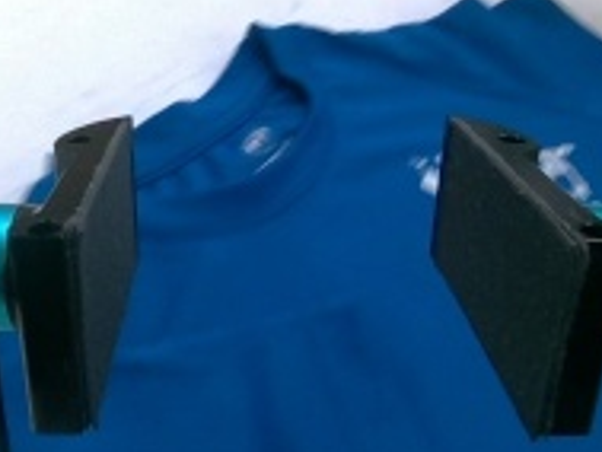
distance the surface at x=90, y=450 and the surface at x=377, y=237 Straight line: 0.125 metres.
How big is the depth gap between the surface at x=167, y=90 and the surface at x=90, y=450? Close to 0.112 metres.
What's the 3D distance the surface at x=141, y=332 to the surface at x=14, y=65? They're about 0.145 metres apart.
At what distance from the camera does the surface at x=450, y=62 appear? I'd estimate 0.346 metres.
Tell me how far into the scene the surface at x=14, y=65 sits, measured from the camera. I'd estimate 0.279 metres.
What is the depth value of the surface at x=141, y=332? Somewhere near 0.205 metres.
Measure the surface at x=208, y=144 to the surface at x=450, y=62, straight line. It's about 0.144 metres.
